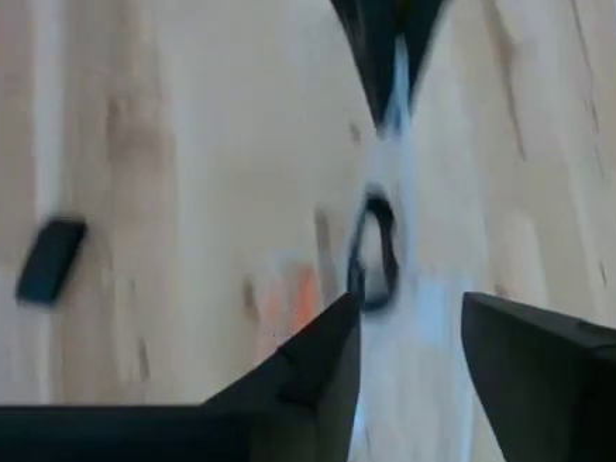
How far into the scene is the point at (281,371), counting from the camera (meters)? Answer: 0.067 m
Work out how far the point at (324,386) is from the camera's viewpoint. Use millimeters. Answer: 62 mm
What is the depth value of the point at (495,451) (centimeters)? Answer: 31.0 cm
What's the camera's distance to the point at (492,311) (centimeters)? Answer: 8.7 cm
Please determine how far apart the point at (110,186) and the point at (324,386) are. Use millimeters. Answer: 294 mm
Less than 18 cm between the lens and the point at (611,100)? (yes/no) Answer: no
